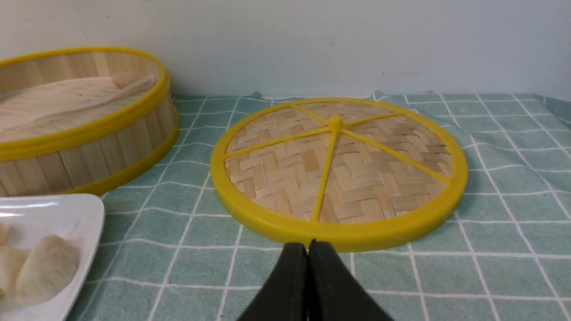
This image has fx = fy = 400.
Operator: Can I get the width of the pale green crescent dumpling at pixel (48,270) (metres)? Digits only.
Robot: 0.032
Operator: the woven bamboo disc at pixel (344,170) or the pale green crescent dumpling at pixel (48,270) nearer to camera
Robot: pale green crescent dumpling
